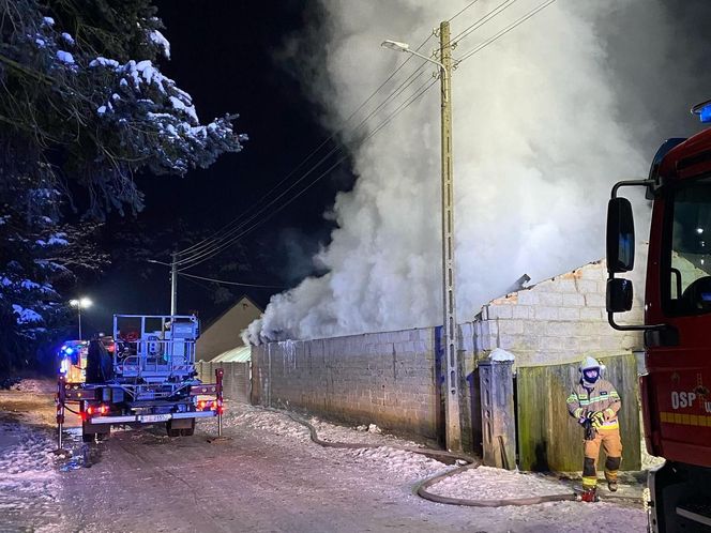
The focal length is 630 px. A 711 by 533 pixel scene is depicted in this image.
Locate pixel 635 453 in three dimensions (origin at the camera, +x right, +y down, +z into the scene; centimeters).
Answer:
(392, 262, 876)

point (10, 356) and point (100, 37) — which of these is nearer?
point (100, 37)

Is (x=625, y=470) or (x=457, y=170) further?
(x=457, y=170)

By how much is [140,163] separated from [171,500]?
415cm

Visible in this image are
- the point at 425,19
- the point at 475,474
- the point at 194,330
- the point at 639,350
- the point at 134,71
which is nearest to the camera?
the point at 134,71

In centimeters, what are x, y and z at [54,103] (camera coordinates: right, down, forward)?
(-339, -184, 704)

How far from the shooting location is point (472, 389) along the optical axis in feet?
33.7

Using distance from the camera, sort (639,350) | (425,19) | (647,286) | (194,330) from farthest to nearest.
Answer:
1. (425,19)
2. (194,330)
3. (639,350)
4. (647,286)

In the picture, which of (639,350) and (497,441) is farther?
(639,350)

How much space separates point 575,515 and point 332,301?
1521 centimetres

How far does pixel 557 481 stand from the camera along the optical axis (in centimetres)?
838

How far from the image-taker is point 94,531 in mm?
6398

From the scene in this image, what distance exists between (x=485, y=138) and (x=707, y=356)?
47.0 feet

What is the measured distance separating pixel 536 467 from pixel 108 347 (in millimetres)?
10427

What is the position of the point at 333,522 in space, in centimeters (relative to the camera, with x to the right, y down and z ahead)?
(-23, 270, 659)

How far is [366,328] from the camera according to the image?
63.1ft

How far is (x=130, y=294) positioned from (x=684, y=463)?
48487mm

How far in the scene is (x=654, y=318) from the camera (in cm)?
368

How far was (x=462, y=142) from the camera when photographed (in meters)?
17.2

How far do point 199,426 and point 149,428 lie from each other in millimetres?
1272

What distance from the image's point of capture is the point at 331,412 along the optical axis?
15594mm

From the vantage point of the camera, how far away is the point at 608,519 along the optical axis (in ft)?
21.1

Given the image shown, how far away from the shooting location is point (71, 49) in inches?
283
